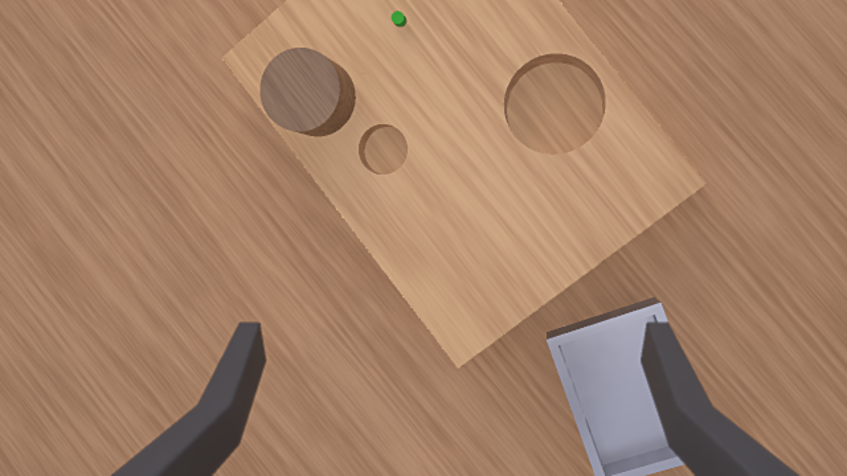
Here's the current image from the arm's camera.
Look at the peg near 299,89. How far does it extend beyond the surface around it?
2.9 centimeters.
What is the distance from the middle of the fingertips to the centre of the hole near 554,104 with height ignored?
8.1 centimeters.
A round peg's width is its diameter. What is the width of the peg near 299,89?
4.0 centimeters.
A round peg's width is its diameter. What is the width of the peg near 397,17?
0.6 centimeters.
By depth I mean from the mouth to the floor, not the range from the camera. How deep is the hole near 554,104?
2.5 centimeters.
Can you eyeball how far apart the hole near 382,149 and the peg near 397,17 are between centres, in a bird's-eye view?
6.4 centimeters.
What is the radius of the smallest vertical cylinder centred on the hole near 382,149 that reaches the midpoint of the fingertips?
8.6 centimeters.
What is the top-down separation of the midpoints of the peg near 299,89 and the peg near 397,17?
5.7 centimeters.
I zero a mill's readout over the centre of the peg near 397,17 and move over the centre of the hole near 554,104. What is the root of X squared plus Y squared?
8.7 centimeters.
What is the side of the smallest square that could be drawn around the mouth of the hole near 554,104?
4.9 centimeters.
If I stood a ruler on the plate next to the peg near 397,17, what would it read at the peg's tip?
0.7 centimeters.
